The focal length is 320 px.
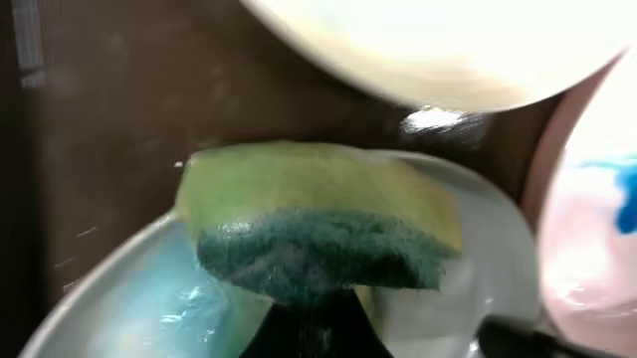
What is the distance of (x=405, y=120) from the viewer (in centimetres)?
11.2

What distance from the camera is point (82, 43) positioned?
0.076 meters

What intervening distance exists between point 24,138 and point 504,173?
16.1cm

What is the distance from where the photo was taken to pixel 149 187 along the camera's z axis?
0.091m

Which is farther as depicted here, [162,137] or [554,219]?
[554,219]

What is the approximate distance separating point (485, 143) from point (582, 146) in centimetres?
4.8

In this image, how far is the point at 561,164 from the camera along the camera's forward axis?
133 mm

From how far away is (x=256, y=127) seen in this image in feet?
0.314

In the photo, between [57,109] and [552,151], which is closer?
[57,109]

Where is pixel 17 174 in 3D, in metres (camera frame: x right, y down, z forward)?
(-0.075, -0.001, 0.079)

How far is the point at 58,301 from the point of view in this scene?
0.093 m

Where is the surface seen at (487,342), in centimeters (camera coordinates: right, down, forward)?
(7.8, 7.6, 14.9)

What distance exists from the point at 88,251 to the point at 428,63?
11.6cm

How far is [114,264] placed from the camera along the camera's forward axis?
0.096 metres

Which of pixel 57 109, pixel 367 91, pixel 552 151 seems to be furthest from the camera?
pixel 552 151

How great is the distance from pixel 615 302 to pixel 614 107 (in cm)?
11.8

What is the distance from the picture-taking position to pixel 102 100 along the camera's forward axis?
0.081 m

